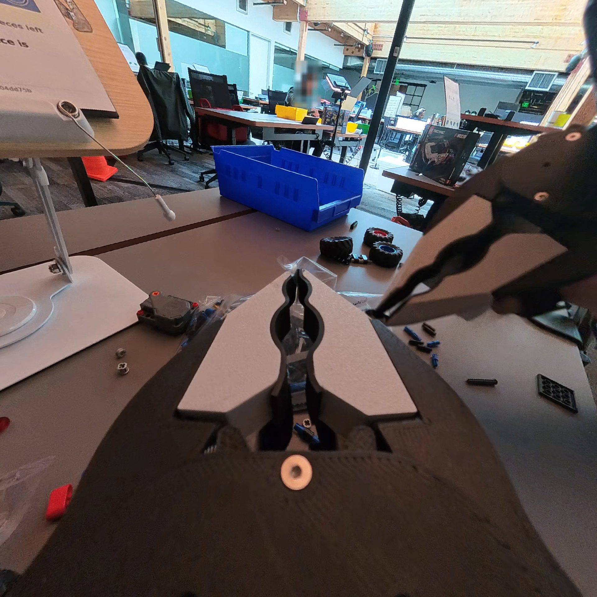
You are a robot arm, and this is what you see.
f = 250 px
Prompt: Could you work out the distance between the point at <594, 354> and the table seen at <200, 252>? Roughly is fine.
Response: Measured point to point, the point at <594, 354> and the table seen at <200, 252> are 80 centimetres apart.

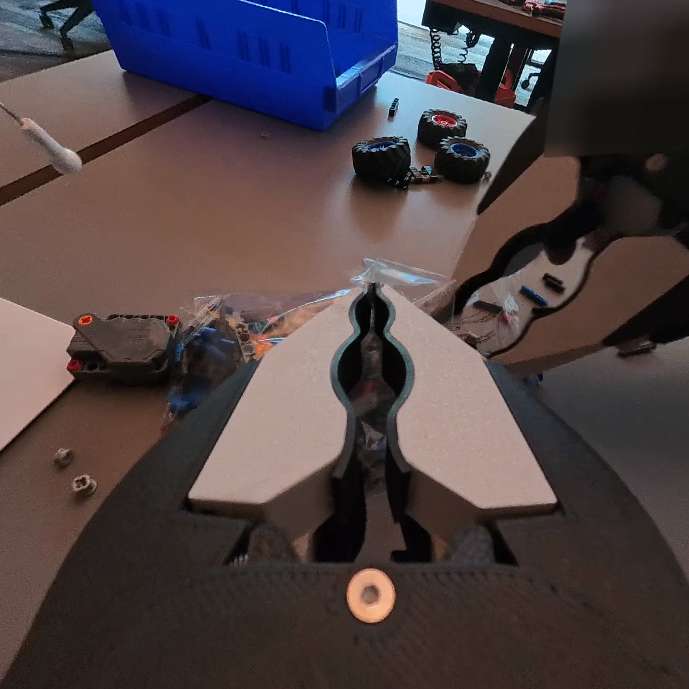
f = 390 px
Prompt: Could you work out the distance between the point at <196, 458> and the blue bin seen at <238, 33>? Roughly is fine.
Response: Measured point to point, the point at <196, 458> and the blue bin seen at <238, 33> are 45 centimetres apart.

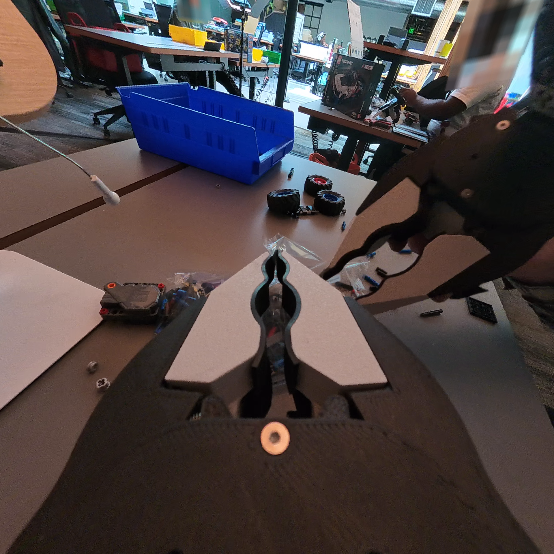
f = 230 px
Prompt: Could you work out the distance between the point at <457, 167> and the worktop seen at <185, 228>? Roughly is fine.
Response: Measured point to point, the point at <457, 167> and the worktop seen at <185, 228> are 31 centimetres apart.

